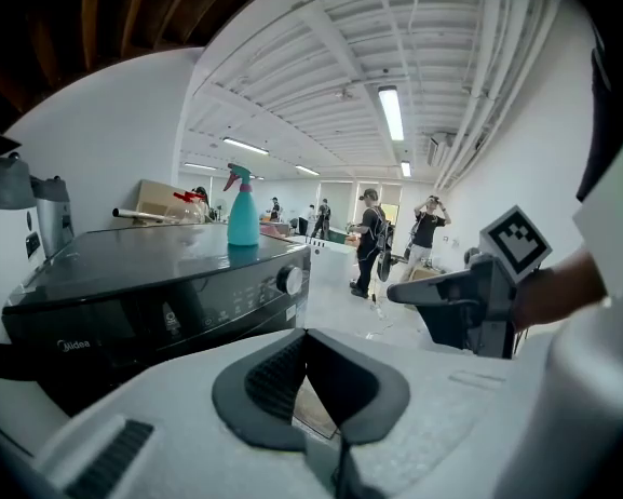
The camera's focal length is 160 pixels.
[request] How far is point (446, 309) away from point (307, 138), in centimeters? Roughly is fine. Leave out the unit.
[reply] 405
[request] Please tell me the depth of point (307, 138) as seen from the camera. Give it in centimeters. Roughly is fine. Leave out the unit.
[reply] 328
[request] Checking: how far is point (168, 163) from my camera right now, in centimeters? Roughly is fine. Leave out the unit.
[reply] 103
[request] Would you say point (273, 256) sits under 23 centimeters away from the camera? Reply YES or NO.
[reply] NO.
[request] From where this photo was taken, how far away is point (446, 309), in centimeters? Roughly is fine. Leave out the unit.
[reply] 15
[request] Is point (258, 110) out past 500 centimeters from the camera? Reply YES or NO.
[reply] NO.
